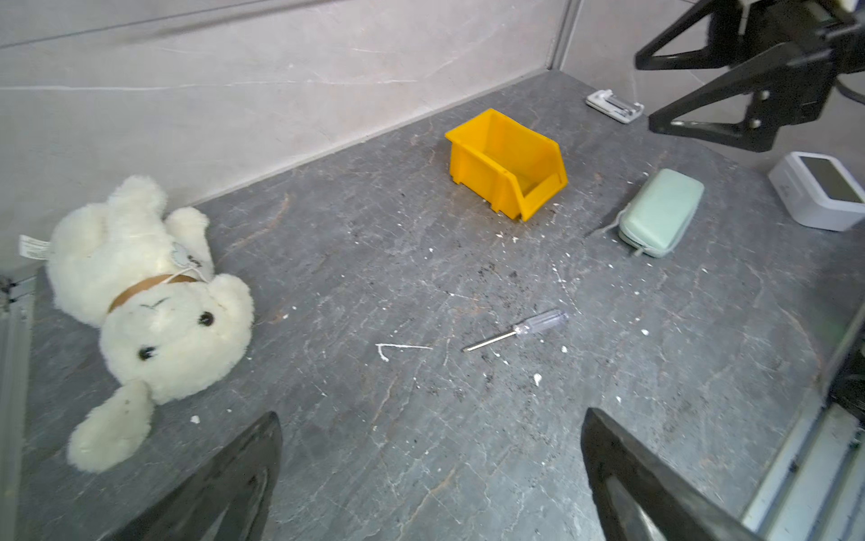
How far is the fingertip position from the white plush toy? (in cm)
38.6 cm
